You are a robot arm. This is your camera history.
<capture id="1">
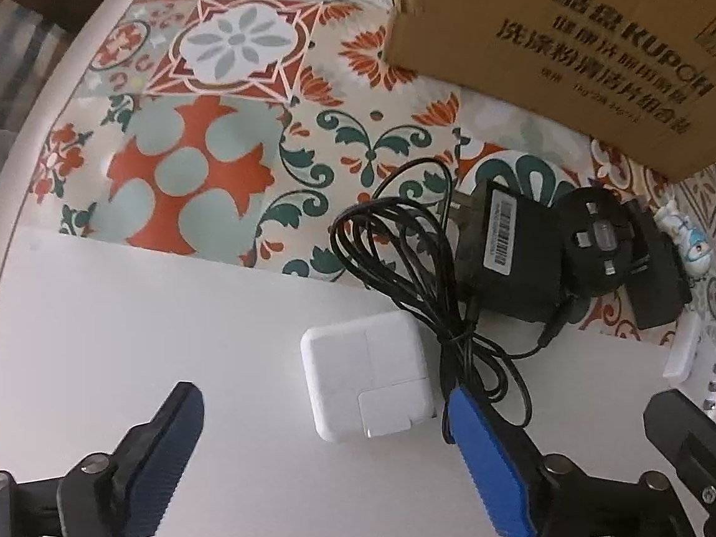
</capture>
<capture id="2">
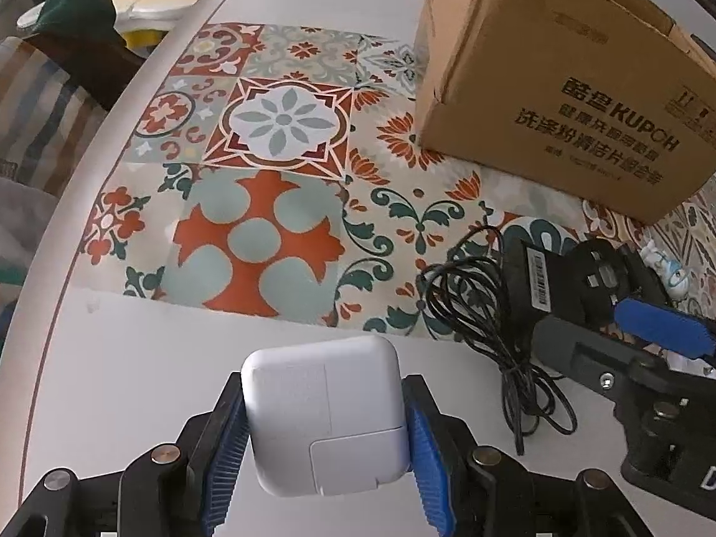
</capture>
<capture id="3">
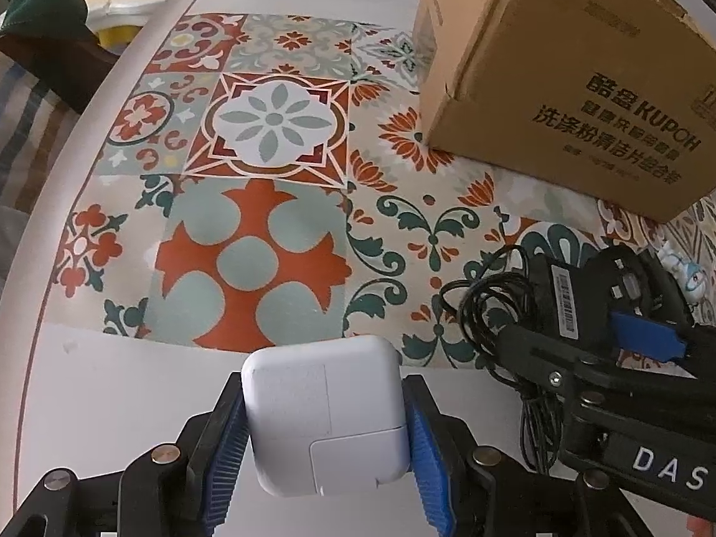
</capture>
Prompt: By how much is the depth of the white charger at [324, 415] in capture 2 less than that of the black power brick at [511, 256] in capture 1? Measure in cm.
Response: 4.0 cm

